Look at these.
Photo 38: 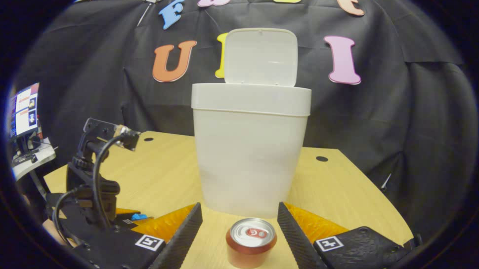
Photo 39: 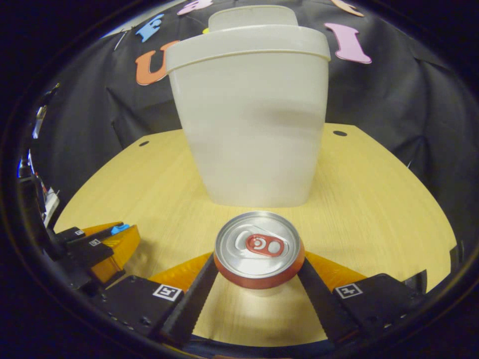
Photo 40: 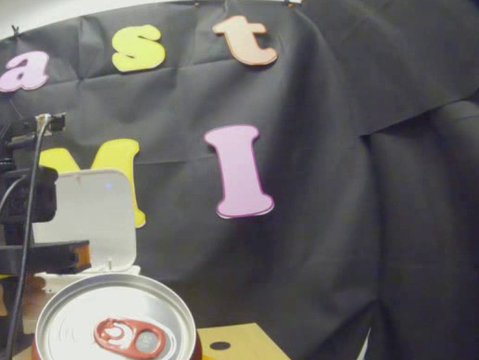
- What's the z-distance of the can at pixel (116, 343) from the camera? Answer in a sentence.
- The camera is 3.2 inches from the can at pixel (116, 343).
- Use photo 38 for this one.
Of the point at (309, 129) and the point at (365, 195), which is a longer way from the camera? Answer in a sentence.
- The point at (309, 129), it's more distant.
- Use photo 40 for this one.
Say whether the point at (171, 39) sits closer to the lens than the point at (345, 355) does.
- No.
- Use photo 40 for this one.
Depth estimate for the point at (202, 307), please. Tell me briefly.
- Close to 31.8 inches.
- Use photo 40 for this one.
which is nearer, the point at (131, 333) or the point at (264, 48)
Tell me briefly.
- Going with the point at (131, 333).
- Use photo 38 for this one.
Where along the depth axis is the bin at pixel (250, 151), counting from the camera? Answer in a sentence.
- I'd say 9.8 inches.
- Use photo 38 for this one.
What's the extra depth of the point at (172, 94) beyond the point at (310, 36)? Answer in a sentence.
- The point at (172, 94) is 9.8 inches farther back.
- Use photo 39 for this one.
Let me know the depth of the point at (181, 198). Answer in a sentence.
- The depth is 12.1 inches.
